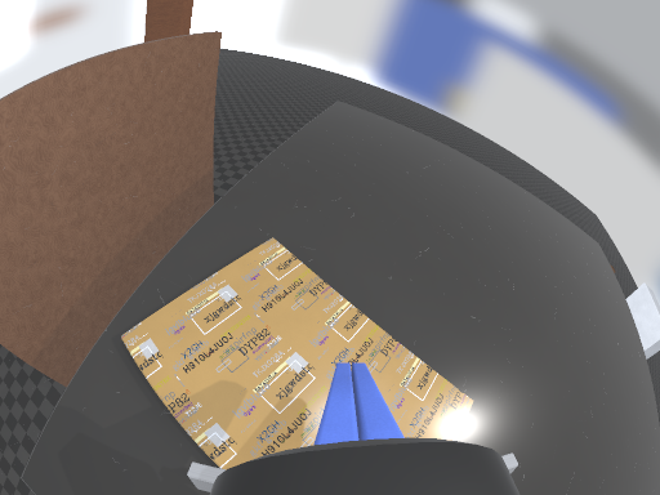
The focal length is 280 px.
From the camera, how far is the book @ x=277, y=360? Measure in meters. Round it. 0.16
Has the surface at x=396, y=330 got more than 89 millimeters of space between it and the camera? Yes
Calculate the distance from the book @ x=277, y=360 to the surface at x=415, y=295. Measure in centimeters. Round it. 14
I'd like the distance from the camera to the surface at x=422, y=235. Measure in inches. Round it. 12
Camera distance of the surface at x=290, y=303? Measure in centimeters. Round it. 20
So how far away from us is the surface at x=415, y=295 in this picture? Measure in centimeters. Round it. 25
